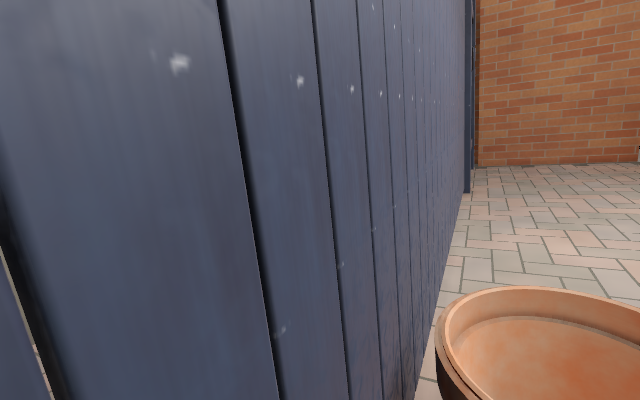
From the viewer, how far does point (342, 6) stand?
0.293 meters

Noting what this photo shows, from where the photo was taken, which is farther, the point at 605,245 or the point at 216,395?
the point at 605,245

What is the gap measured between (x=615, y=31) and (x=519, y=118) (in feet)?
3.125

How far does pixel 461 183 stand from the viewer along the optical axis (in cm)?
205.1

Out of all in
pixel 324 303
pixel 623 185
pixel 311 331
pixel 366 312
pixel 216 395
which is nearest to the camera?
pixel 216 395

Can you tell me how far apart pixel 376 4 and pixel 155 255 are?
39.1cm

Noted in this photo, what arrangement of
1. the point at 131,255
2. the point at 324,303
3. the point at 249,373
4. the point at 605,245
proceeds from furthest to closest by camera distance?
the point at 605,245, the point at 324,303, the point at 249,373, the point at 131,255

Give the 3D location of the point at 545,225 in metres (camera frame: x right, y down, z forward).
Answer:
(1.153, 0.130, 1.609)

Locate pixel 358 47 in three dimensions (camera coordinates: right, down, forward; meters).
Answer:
(0.041, -0.161, 0.332)

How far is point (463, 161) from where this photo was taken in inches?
87.86

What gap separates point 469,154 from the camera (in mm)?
2313

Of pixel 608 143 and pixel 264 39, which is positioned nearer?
pixel 264 39

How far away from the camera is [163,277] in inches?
5.18

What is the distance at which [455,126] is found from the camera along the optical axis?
152.9 cm

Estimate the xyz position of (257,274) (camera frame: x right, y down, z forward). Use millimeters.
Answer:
(-37, 44, 187)

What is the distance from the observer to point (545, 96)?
3.055 m

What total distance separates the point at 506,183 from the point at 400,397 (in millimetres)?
2508

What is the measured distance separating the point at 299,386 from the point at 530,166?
3.664 m

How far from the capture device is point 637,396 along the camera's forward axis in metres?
0.462

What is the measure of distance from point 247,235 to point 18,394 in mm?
105

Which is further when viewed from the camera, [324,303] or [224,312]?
[324,303]

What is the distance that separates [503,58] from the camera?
10.261 feet

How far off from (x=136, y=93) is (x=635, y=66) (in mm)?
3989
